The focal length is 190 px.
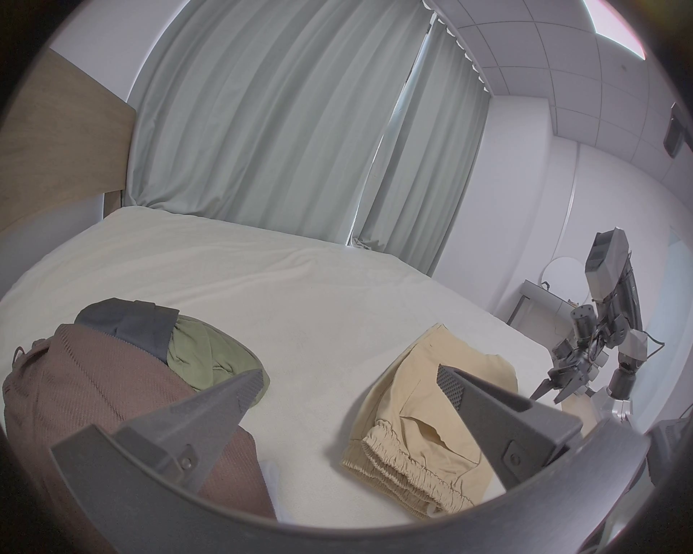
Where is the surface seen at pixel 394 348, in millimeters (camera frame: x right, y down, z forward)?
(102, 151, 377)

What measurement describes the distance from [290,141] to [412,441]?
1.247 meters

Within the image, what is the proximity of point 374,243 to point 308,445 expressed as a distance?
1.525 m

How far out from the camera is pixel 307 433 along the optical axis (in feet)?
0.551

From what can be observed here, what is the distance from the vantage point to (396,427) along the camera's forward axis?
15.8cm

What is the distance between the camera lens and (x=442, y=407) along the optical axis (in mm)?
242

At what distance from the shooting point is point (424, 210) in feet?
5.553

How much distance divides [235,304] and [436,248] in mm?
2144

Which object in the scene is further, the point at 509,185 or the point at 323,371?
the point at 509,185

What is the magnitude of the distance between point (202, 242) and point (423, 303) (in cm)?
84.2

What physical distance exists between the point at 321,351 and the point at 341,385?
70mm

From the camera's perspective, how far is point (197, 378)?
0.481ft

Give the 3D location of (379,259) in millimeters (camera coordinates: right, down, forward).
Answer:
(232, -124, 1304)

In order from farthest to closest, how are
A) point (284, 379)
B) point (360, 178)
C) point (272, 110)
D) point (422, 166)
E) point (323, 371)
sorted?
point (422, 166) > point (360, 178) > point (272, 110) > point (323, 371) > point (284, 379)

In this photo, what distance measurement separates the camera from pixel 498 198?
5.518 feet

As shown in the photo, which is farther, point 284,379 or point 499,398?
point 284,379

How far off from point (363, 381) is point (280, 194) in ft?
3.514

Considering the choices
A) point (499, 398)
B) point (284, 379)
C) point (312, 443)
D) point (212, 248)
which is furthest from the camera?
point (212, 248)

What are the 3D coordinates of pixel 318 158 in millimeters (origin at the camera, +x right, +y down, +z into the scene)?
(-171, -719, 1005)

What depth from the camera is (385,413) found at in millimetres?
164

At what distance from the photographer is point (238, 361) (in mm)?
188

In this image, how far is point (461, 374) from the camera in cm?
7.6

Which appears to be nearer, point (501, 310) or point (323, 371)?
point (323, 371)
